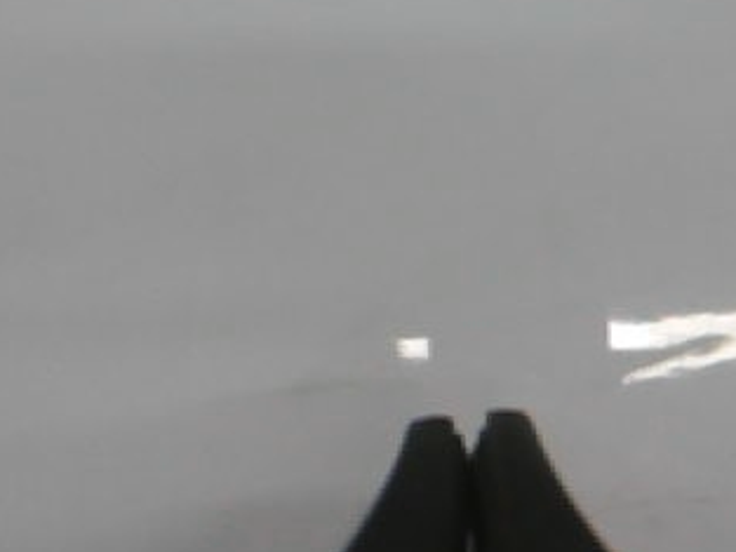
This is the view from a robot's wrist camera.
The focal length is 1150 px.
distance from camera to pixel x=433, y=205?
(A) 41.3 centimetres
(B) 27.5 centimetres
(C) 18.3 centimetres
C
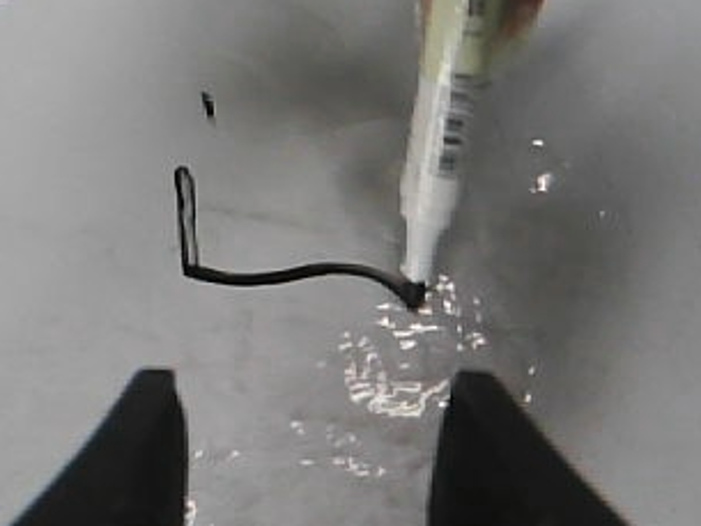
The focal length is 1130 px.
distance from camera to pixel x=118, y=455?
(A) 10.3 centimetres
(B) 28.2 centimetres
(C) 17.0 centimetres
A
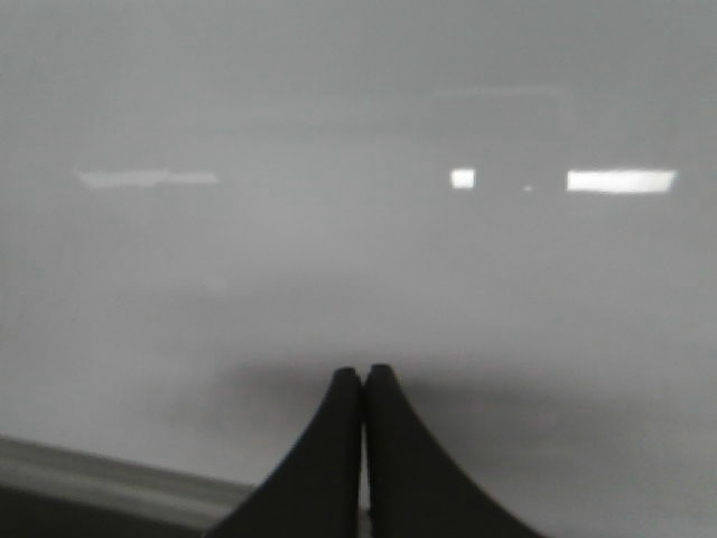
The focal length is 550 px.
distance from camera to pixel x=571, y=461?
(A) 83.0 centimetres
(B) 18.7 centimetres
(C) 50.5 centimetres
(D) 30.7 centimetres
B
